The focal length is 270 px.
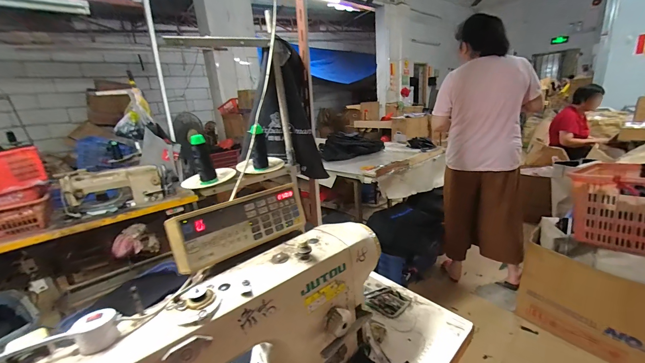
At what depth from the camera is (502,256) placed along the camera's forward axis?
1594mm

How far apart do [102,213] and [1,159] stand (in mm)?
445

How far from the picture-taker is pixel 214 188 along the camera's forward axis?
2.078 feet

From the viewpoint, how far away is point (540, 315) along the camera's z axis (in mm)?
1318

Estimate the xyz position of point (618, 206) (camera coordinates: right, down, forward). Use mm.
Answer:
(1111, 95, 1020)

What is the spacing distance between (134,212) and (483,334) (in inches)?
74.14

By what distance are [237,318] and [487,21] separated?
4.995 feet

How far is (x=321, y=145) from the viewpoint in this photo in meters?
2.313

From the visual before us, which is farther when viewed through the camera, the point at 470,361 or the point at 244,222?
the point at 470,361

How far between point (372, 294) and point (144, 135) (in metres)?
1.640

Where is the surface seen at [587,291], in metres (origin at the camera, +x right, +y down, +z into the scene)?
(1.132, 0.468, 1.160)

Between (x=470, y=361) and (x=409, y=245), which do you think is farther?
(x=409, y=245)

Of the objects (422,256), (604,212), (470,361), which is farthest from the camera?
(422,256)

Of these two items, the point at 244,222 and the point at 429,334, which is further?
the point at 429,334

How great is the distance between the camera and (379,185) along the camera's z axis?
1639mm

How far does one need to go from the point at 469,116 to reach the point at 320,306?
1.325 metres

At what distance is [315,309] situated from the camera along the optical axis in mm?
421

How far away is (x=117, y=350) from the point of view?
28.6cm

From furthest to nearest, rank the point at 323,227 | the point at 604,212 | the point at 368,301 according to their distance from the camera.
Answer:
1. the point at 604,212
2. the point at 368,301
3. the point at 323,227

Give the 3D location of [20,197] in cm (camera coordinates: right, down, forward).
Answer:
(-130.0, 6.8, 117.0)

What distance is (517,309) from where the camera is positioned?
1414 mm

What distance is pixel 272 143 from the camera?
75.6 cm

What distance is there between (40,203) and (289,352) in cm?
150.0
